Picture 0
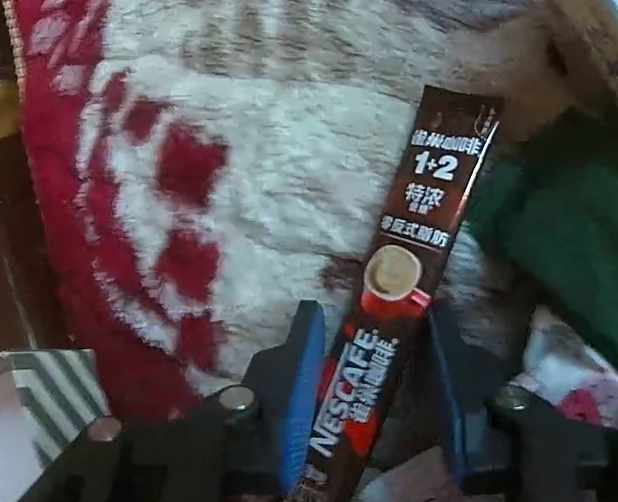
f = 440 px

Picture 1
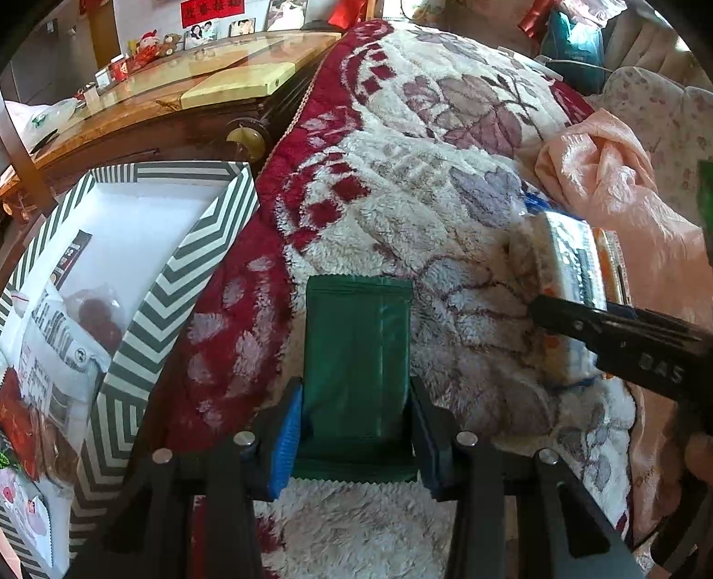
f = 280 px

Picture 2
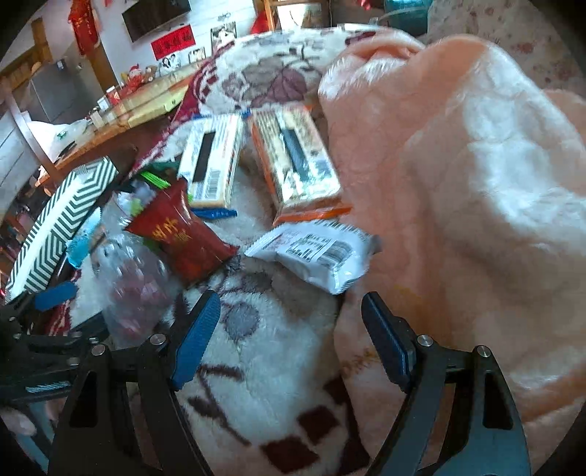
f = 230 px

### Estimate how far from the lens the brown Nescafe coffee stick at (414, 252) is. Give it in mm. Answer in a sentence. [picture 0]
Measured from the camera, the brown Nescafe coffee stick at (414, 252) is 115 mm away.

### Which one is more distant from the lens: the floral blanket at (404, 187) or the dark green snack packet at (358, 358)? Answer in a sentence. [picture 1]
Comparing how far the floral blanket at (404, 187) and the dark green snack packet at (358, 358) are from the camera, the farther is the floral blanket.

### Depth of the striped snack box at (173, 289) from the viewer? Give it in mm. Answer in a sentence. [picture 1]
The distance between the lens and the striped snack box at (173, 289) is 115 mm.

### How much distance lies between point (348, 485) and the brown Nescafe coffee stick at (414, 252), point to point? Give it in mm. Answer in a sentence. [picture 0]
The estimated distance from the brown Nescafe coffee stick at (414, 252) to point (348, 485) is 69 mm.

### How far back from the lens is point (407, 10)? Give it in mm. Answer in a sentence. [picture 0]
Measured from the camera, point (407, 10) is 133 mm away.

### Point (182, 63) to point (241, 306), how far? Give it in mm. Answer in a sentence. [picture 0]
A straight line from point (182, 63) to point (241, 306) would be 93 mm long.

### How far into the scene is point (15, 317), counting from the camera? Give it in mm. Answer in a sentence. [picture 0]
Relative to the camera, point (15, 317) sits at a depth of 159 mm.

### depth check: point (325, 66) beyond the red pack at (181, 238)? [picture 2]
Yes

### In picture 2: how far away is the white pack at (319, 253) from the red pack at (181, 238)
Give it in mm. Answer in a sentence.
The segment joining the red pack at (181, 238) and the white pack at (319, 253) has a length of 84 mm.

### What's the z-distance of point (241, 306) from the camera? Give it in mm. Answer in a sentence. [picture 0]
Point (241, 306) lies at roughly 136 mm from the camera.

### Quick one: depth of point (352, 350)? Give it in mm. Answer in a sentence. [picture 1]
Point (352, 350) appears at a camera distance of 116 mm.

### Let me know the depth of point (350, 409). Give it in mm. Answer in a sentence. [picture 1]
The depth of point (350, 409) is 102 mm.

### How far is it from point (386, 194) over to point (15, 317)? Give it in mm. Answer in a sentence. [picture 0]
Point (15, 317) lies at a distance from point (386, 194) of about 160 mm.

